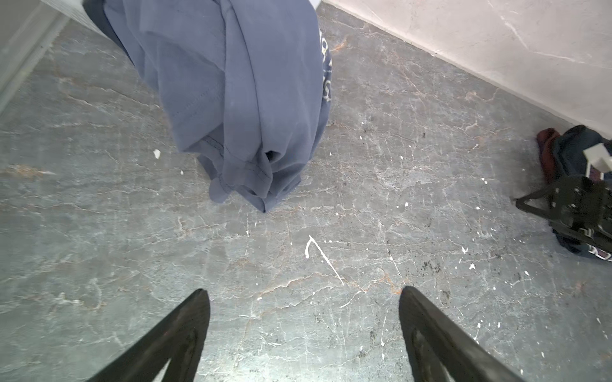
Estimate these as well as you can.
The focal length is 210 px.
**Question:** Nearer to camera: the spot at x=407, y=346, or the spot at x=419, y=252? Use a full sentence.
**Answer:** Of the spot at x=407, y=346 and the spot at x=419, y=252, nearest the camera position is the spot at x=407, y=346.

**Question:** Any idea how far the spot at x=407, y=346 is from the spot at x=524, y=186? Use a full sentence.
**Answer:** In the real scene, the spot at x=407, y=346 and the spot at x=524, y=186 are separated by 484 mm, point to point.

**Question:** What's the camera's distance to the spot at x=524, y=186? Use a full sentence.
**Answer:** From where the picture was taken, the spot at x=524, y=186 is about 396 mm away.

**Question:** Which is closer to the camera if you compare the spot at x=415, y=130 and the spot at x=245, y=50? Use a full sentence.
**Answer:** Between the spot at x=415, y=130 and the spot at x=245, y=50, the one more in the foreground is the spot at x=245, y=50.

